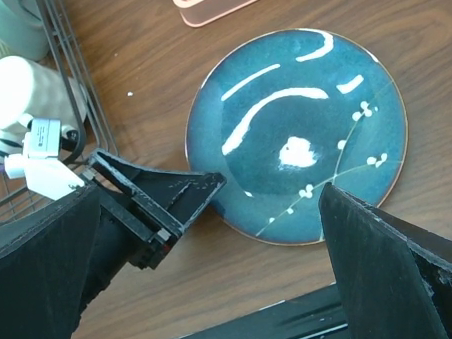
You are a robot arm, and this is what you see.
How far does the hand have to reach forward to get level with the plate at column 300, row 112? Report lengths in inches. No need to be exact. For the fingertips to be even with the plate at column 300, row 112, the arm must advance 8 inches.
